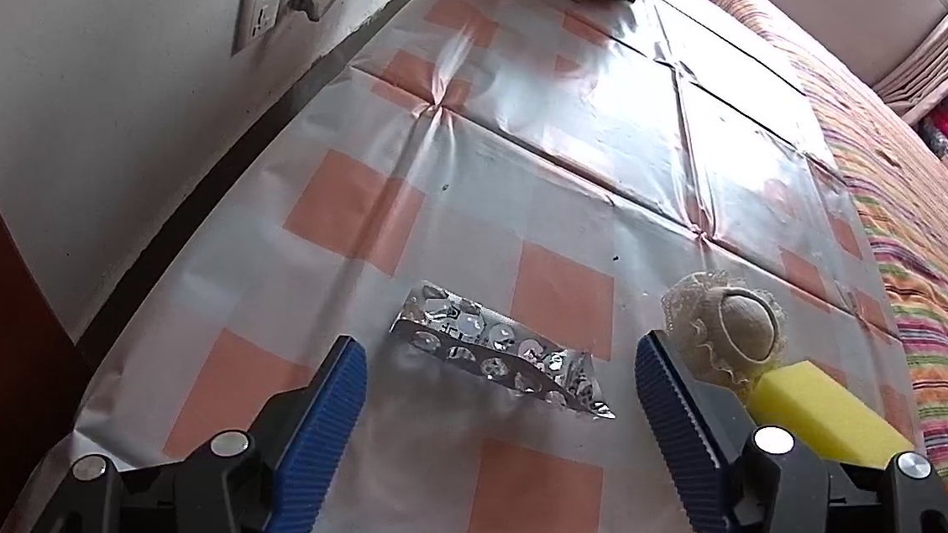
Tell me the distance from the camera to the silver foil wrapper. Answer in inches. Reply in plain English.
Depth: 7.7 inches.
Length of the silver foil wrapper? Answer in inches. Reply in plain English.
3.6 inches or so.
